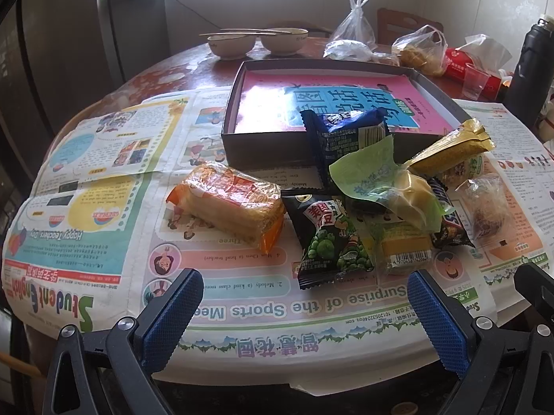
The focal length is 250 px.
Q: Which edge of the photo, right or left, is the barcode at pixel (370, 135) farther from?
A: left
Q: From the camera's view, to catch the orange rice-cracker pack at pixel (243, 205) before it topples sideways into the barcode, put the support on its right or left side?
A: right
Q: Reading the picture as a north-up map, is the barcode further south than the orange rice-cracker pack?
A: no
Q: If each object's y is its pixel distance from the top edge of the image, which is farther from zero, the orange rice-cracker pack or the barcode?
A: the orange rice-cracker pack
